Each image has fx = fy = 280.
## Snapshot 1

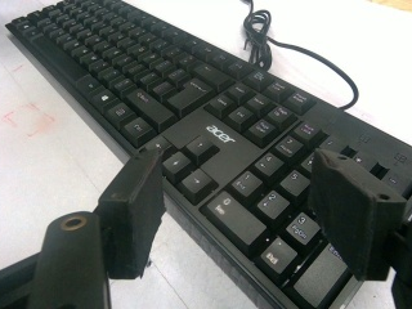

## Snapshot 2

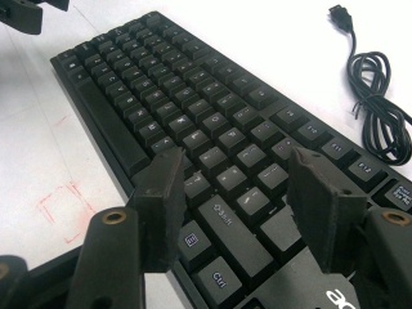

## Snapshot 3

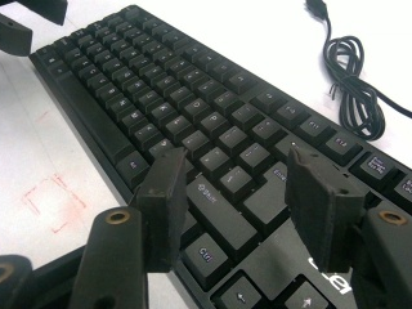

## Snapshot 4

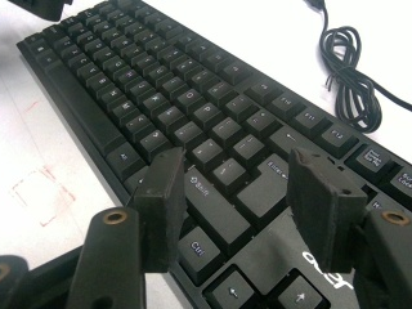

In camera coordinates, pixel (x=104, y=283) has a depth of 51 millimetres.
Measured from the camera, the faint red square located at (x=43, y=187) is 183 millimetres away.
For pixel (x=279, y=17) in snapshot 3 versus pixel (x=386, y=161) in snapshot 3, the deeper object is pixel (x=279, y=17) in snapshot 3.
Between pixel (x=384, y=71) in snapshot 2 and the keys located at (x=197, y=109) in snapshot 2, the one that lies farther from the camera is pixel (x=384, y=71) in snapshot 2.
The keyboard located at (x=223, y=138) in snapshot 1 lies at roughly 187 millimetres from the camera.
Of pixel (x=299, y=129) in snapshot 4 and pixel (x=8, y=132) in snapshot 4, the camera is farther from pixel (x=8, y=132) in snapshot 4.
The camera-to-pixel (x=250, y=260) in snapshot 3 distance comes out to 130 millimetres.
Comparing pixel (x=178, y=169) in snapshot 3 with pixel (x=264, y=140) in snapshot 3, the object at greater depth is pixel (x=264, y=140) in snapshot 3.
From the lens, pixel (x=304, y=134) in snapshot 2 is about 171 millimetres away.
